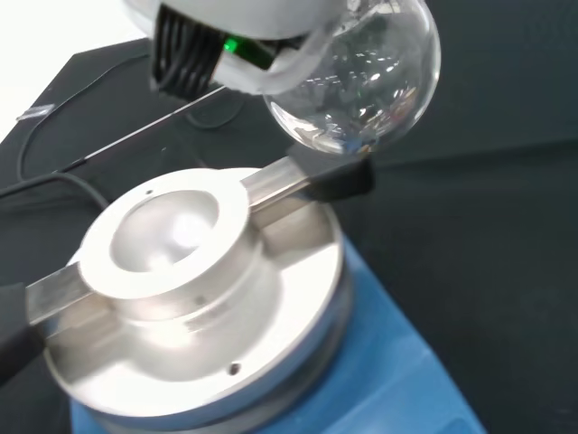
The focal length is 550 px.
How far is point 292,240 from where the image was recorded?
9.95 inches

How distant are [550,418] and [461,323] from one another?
0.212 ft

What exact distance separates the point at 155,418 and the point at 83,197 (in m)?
0.33

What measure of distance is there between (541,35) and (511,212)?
0.22 m

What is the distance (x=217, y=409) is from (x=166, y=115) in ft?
1.35

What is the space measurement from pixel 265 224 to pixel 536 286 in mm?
163

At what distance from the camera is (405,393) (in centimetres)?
22.0

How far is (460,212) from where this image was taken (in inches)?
14.27

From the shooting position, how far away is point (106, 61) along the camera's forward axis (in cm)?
71.4

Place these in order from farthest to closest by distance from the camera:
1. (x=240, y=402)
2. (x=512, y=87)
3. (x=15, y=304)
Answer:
(x=512, y=87) → (x=15, y=304) → (x=240, y=402)

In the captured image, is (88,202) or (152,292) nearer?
(152,292)

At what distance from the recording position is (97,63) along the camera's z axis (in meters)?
0.72

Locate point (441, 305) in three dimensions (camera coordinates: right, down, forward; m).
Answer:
(0.085, 0.050, 0.316)

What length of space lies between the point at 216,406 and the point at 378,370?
2.71 inches

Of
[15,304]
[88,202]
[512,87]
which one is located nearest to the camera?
[15,304]

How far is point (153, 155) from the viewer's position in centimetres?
51.8

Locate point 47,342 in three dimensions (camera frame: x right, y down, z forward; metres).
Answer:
(-0.103, 0.053, 0.235)

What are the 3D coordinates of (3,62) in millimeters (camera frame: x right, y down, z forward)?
(-413, -222, 798)

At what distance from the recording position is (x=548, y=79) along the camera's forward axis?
440 millimetres

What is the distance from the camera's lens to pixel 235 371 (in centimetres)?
21.0

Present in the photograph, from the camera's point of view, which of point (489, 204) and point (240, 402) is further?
point (489, 204)

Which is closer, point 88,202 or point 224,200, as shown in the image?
point 224,200

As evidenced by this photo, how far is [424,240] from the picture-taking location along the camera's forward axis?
1.163 ft
